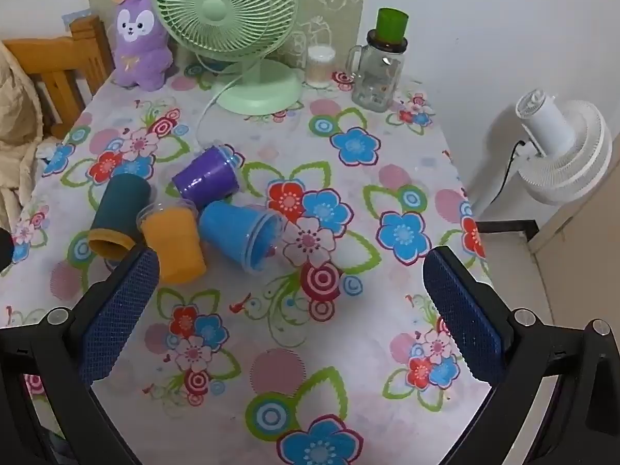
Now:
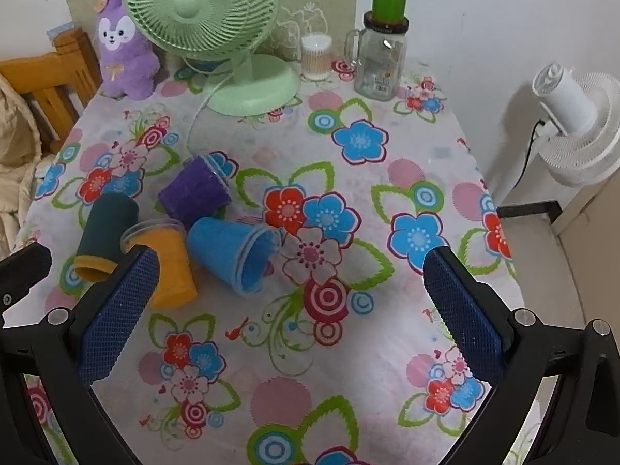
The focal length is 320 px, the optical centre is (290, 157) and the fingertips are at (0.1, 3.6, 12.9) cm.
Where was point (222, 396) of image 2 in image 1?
[224, 364]
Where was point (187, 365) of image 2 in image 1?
[192, 335]
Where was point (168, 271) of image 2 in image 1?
[179, 249]
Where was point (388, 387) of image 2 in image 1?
[374, 362]
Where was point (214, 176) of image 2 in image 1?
[227, 165]
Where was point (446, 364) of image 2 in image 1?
[425, 345]
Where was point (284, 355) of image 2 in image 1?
[282, 328]
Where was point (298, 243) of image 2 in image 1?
[297, 230]
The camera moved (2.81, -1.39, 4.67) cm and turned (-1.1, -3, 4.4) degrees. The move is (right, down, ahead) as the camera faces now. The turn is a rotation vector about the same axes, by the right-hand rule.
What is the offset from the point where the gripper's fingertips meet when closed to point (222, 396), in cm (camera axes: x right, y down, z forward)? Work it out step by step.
Match in image 1: (224, 364)
Lens distortion: too large to triangulate
Depth by eye ≈ 24.1 cm
Right of the camera ≈ -6.6 cm
Down from the camera ≈ 23.2 cm
From the fingertips = (right, down, depth) − fingertips = (-6.6, 23.2, 24.1) − (0.1, 3.6, 12.9) = (-6.7, 19.6, 11.2) cm
If I closed now, would that point be between the fingertips? no
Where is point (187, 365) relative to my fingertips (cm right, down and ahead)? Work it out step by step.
Match in image 1: (192, 335)
Lens distortion: too large to triangulate
Depth by eye ≈ 26.2 cm
Right of the camera ≈ -10.5 cm
Down from the camera ≈ 21.2 cm
From the fingertips = (right, down, depth) − fingertips = (-10.5, 21.2, 26.2) − (0.1, 3.6, 12.9) = (-10.6, 17.6, 13.3) cm
If I closed now, would that point be between the fingertips? no
